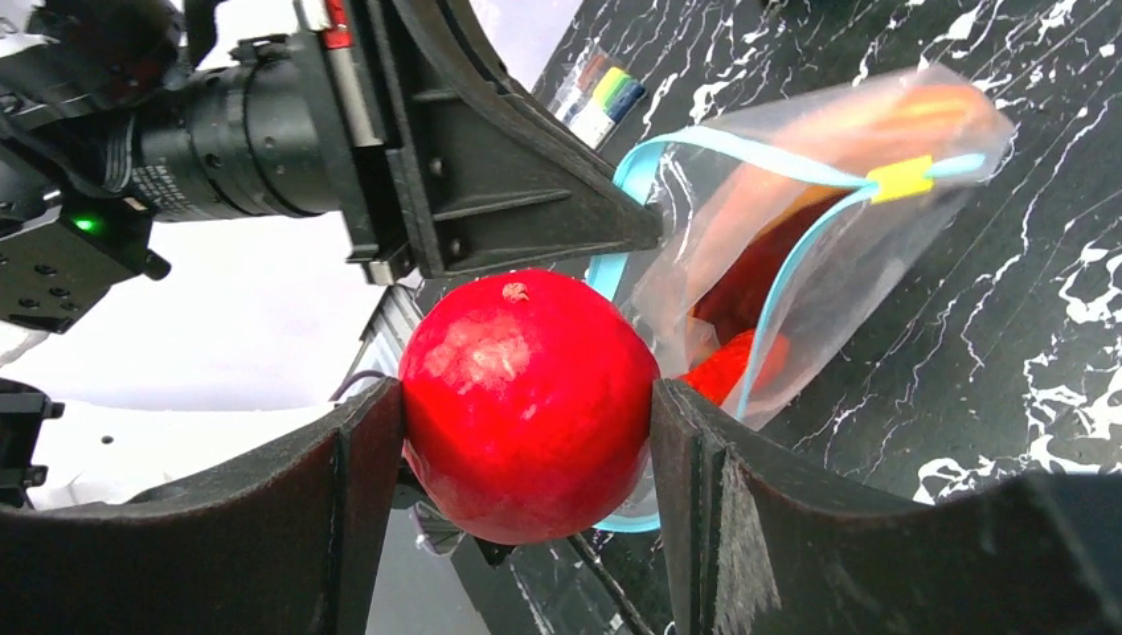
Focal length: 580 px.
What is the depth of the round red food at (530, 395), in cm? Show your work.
True span ≈ 6.5 cm
Opposite edges: (520, 272), (542, 540)
Span in the image = √((542 - 520)² + (540 - 272)²) = 269 px
Depth = focal length · true span / span in the image = 580 · 6.5 / 269 = 14.0 cm
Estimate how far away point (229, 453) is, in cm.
41.8
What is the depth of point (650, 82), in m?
0.550
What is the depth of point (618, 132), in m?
0.560
